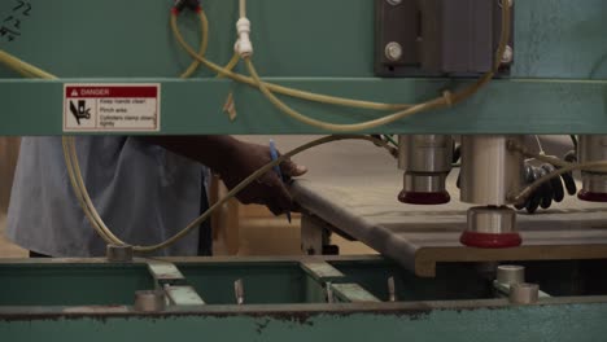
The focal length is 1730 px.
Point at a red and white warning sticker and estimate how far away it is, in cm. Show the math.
Location: (112, 108)
Endpoints: (64, 108), (160, 108)
Size in pixels = 160 - 64 = 96 px
Actual size ~ 12.6 cm
Distance from the camera = focal length * actual size / size in pixels = 1730 * 12.6 / 96 = 227.1 cm
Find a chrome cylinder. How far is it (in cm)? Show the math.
Location: (490, 170)
Endpoints: (487, 205), (493, 136)
Size in pixels = sqrt((493 - 487)**2 + (205 - 136)**2) = 69 px
Actual size ~ 9.5 cm
Distance from the camera = focal length * actual size / size in pixels = 1730 * 9.5 / 69 = 238.2 cm
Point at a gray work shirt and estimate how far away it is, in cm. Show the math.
Location: (113, 189)
Endpoints: (12, 197), (201, 194)
Size in pixels = sqrt((201 - 12)**2 + (197 - 194)**2) = 189 px
Actual size ~ 41.0 cm
Distance from the camera = focal length * actual size / size in pixels = 1730 * 41.0 / 189 = 375.3 cm
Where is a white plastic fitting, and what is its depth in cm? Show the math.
Location: (244, 39)
Endpoints: (243, 18), (244, 57)
Size in pixels = sqrt((244 - 243)**2 + (57 - 18)**2) = 39 px
Actual size ~ 5.0 cm
Distance from the camera = focal length * actual size / size in pixels = 1730 * 5.0 / 39 = 221.8 cm
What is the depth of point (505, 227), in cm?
244.0
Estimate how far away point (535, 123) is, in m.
2.329
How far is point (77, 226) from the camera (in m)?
3.736
